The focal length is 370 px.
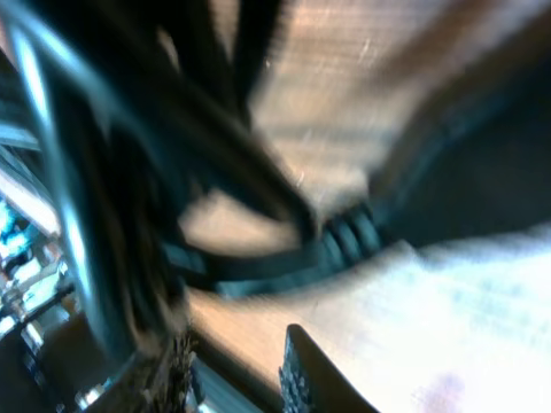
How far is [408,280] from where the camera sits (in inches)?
5.02

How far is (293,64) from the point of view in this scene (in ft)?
0.374

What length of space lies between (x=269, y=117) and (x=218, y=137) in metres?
0.048

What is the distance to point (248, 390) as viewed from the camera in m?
0.262

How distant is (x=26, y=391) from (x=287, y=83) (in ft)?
0.937

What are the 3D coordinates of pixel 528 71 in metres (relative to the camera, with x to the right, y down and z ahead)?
(0.052, -0.028, 0.081)

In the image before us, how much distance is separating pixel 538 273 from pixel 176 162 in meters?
0.095

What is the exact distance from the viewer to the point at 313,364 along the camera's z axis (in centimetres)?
7.1

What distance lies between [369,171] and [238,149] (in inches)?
1.82

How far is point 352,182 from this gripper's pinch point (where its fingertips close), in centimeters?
6.0

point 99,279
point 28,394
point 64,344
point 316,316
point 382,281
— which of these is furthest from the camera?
point 64,344

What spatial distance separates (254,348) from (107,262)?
0.166 metres

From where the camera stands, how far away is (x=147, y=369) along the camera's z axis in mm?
64

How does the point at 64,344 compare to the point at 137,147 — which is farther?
the point at 64,344

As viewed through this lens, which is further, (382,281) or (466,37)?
(382,281)

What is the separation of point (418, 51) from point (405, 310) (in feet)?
0.281

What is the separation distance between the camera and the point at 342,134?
0.379 feet

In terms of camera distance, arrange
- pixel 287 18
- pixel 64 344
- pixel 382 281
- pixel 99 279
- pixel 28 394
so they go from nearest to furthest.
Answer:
pixel 99 279 → pixel 287 18 → pixel 382 281 → pixel 28 394 → pixel 64 344

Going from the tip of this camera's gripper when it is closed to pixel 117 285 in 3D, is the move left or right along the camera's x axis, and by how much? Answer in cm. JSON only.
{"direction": "left", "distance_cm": 2.6}

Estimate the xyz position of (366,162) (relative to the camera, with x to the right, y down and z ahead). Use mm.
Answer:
(27, -13, 115)

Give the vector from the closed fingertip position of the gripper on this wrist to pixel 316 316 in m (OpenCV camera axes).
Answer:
(0.027, 0.015, 0.075)

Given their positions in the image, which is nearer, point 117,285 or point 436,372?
point 117,285

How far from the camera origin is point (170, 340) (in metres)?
0.078

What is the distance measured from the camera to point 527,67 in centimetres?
8.1

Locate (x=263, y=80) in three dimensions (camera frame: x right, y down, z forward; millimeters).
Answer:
(-4, -42, 124)

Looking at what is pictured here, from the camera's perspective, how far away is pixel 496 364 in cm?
12.1

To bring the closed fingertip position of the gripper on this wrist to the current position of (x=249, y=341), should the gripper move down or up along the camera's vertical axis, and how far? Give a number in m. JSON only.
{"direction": "down", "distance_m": 0.047}
